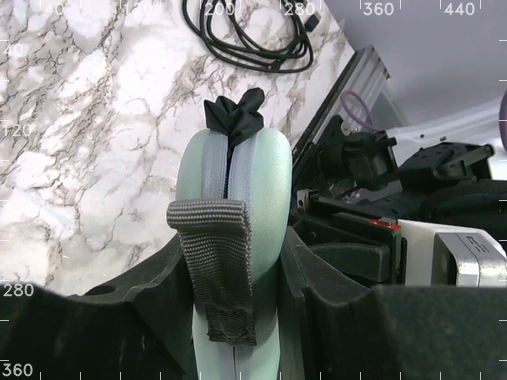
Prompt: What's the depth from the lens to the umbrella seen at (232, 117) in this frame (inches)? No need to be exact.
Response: Approx. 4 inches

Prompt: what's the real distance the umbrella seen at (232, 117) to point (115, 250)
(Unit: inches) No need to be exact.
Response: Approx. 13 inches

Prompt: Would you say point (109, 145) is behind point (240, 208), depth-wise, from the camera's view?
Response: Yes

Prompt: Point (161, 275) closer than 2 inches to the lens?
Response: No

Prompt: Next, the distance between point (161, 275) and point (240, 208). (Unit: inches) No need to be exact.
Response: Approx. 1 inch

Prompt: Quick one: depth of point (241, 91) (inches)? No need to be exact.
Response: Approx. 19 inches

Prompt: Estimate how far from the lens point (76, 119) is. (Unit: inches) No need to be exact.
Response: Approx. 14 inches

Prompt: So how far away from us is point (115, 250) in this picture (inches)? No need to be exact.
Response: Approx. 15 inches

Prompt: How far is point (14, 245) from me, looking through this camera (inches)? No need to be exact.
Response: Approx. 12 inches

